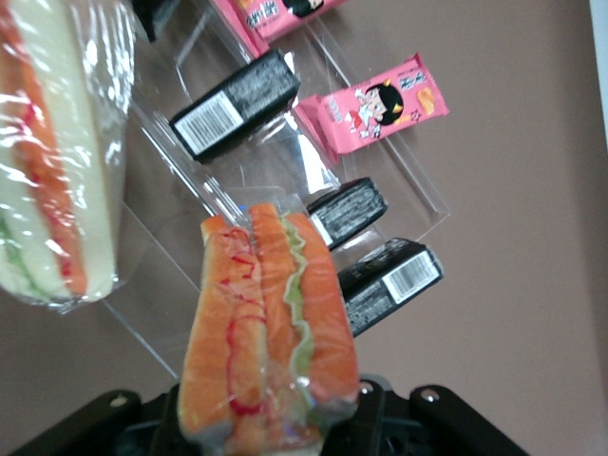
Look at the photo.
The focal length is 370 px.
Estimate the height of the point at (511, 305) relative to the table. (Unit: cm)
0.0
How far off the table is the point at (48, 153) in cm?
21.3
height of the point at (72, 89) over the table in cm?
22.7
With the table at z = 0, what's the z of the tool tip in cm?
19.7
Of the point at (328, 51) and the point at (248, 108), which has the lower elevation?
point at (328, 51)
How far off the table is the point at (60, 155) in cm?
21.2
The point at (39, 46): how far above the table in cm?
23.7
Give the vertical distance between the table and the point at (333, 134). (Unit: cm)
6.6
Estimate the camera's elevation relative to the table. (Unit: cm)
34.7
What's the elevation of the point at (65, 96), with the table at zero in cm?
22.6
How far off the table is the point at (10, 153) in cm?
21.5
